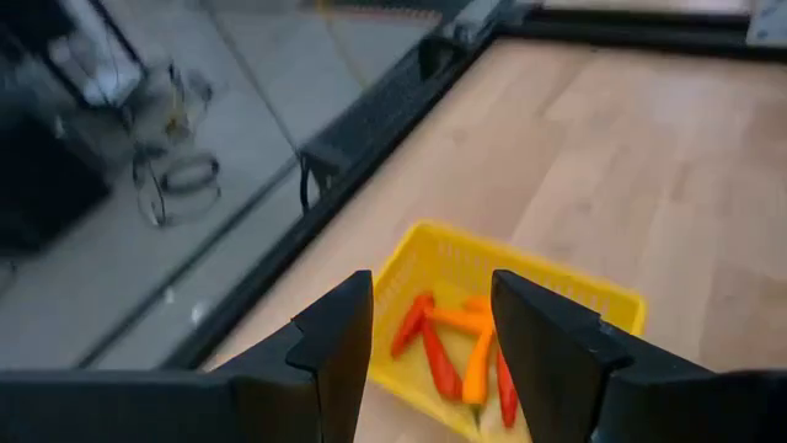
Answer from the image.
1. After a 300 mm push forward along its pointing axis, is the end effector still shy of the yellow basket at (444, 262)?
no
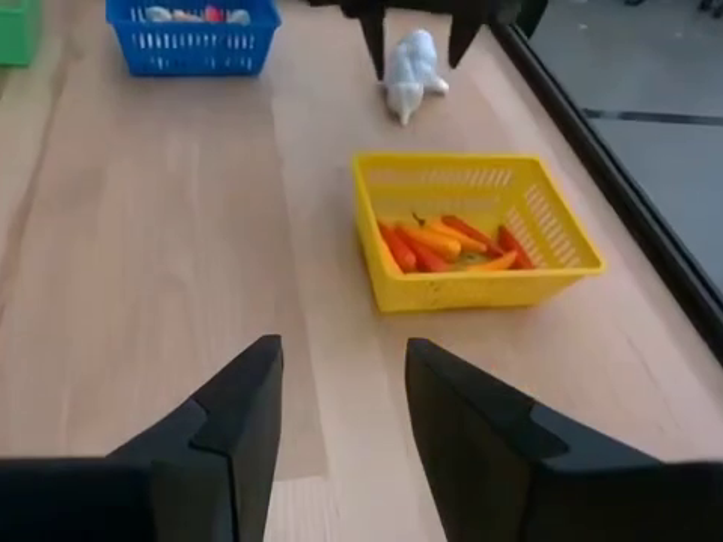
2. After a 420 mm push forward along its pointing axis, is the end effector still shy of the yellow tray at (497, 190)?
no
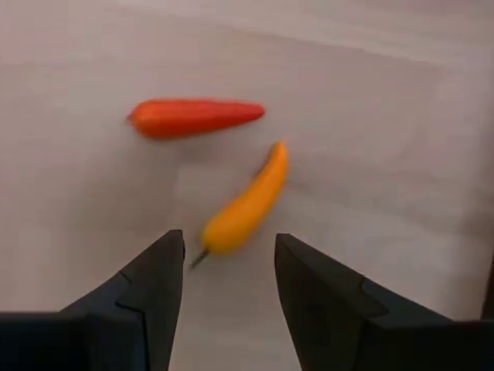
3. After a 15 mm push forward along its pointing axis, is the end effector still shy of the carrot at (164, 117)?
yes
